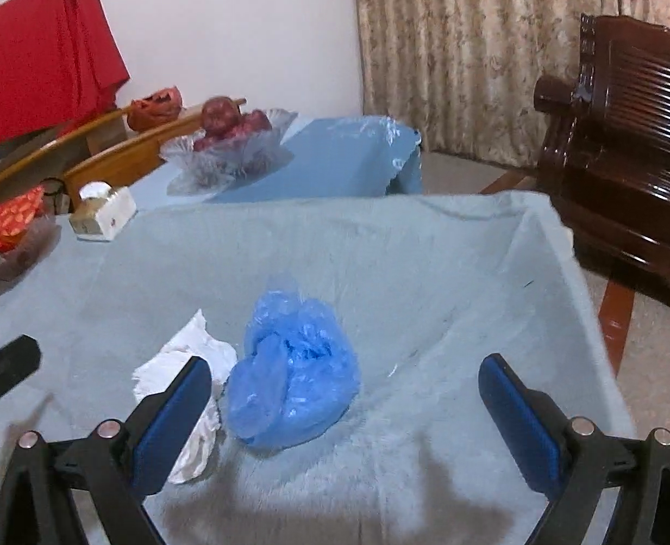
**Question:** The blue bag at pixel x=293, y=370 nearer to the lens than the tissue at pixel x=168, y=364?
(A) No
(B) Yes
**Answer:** B

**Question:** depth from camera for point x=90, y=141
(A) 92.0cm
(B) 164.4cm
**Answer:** A

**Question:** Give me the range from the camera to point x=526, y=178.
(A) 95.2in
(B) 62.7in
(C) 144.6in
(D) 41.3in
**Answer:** B

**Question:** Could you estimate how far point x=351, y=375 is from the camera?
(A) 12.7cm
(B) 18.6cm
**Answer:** B

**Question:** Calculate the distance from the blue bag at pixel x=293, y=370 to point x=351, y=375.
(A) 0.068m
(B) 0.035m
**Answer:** B

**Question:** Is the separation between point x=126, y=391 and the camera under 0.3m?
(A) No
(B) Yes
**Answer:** B

